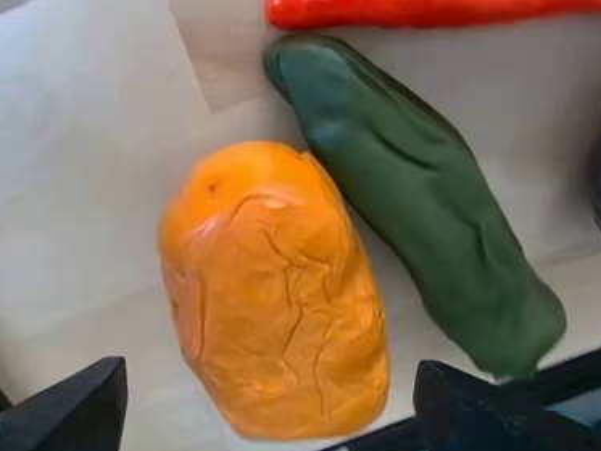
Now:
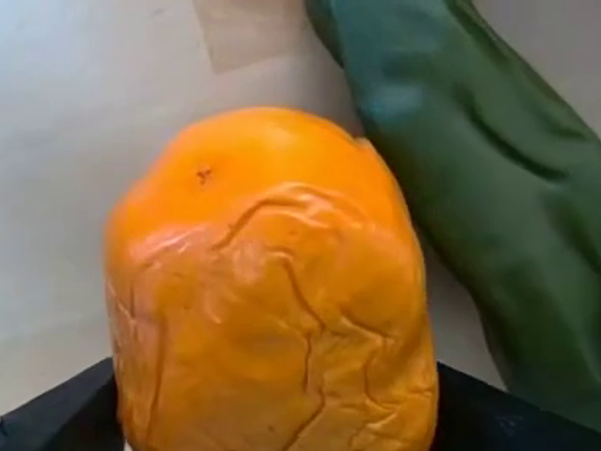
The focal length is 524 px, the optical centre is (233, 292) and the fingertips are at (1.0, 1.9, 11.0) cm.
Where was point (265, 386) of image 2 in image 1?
[266, 306]
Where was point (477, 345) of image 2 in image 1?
[412, 292]
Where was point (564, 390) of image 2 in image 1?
[458, 305]
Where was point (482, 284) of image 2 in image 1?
[397, 241]
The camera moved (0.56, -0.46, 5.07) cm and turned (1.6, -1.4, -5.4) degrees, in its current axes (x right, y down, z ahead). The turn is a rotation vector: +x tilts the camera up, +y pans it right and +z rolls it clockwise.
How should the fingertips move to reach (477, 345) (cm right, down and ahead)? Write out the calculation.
Match in image 1: (412, 292)
Lens distortion: small
Corrected for the turn = (412, 292) rotated by (-1.6, 1.4, 5.4) degrees = (425, 324)
Shift in x = 425 − 477 = -52 px
Pixels from centre = 425 − 233 = 192 px
Depth = (focal length × move right − pixels from centre × move ahead) ÷ shift = (524 × 0.56 − 192 × 5.07) ÷ (-52) = (293.44 − 973.44) ÷ (-52) = -680 ÷ (-52) = 13.1 cm
Right of the camera = (x − centre x) × depth ÷ focal length = (477 − 233) × 13.1 ÷ 524 = 6.1 cm
Down from the camera = (y − centre y) × depth ÷ focal length = (345 − 292) × 13.1 ÷ 524 = 1.3 cm
From the fingertips = (right, down, depth) − fingertips = (6.1, 1.3, 13.1) − (1.0, 1.9, 11.0) = (5.1, -0.6, 2.1) cm
If I closed now, would that point be between the fingertips? no
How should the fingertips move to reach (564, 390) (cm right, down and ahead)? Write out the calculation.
Match in image 1: (458, 305)
Lens distortion: small
Corrected for the turn = (458, 305) rotated by (-1.6, 1.4, 5.4) degrees = (471, 342)
Shift in x = 471 − 564 = -93 px
Pixels from centre = 471 − 233 = 238 px
Depth = (focal length × move right − pixels from centre × move ahead) ÷ shift = (524 × 0.56 − 238 × 5.07) ÷ (-93) = (293.44 − 1206.66) ÷ (-93) = -913.22 ÷ (-93) = 9.8 cm
Right of the camera = (x − centre x) × depth ÷ focal length = (564 − 233) × 9.8 ÷ 524 = 6.2 cm
Down from the camera = (y − centre y) × depth ÷ focal length = (390 − 292) × 9.8 ÷ 524 = 1.8 cm
From the fingertips = (right, down, depth) − fingertips = (6.2, 1.8, 9.8) − (1.0, 1.9, 11.0) = (5.2, -0.1, -1.2) cm
If I closed now, would that point be between the fingertips? no
